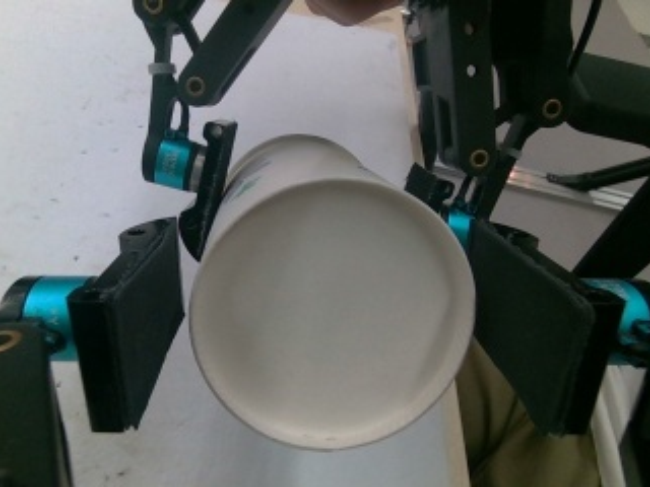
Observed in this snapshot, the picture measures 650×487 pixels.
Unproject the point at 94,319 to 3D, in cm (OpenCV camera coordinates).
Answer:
(-3.7, 1.2, 6.8)

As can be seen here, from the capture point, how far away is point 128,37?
353 mm

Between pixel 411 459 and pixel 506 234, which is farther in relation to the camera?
pixel 411 459

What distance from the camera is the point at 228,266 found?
74mm

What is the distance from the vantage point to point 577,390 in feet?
0.237

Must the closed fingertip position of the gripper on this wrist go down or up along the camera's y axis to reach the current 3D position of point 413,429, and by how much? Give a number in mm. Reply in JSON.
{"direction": "down", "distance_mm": 82}

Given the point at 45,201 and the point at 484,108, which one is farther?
the point at 45,201

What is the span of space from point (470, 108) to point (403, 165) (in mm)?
204

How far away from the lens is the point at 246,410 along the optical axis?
78 mm

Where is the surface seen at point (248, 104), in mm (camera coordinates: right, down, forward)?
(-59, -106, 332)

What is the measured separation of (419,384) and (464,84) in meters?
0.081

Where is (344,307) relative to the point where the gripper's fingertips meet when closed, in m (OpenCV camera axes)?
(0.005, 0.004, -0.035)

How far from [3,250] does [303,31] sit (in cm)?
31.6

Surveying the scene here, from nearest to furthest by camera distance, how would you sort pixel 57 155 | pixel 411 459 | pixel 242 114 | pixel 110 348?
1. pixel 110 348
2. pixel 411 459
3. pixel 57 155
4. pixel 242 114

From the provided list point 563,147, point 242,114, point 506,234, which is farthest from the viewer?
point 563,147

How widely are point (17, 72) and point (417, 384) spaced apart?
0.361 meters

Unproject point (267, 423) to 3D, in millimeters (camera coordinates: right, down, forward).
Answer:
(-11, 33, 79)

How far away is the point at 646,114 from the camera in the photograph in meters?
0.324

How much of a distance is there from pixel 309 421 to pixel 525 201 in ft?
3.940

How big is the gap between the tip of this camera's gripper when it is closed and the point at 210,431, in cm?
12.2

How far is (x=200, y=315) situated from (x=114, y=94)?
0.968 feet

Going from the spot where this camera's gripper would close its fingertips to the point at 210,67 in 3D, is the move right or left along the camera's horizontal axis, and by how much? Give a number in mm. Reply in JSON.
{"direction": "left", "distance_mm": 29}

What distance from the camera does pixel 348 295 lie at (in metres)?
0.078

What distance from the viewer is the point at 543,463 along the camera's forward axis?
0.942 ft

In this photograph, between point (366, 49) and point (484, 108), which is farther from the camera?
point (366, 49)

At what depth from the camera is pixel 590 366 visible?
7.1cm

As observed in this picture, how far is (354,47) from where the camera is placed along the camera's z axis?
410 mm
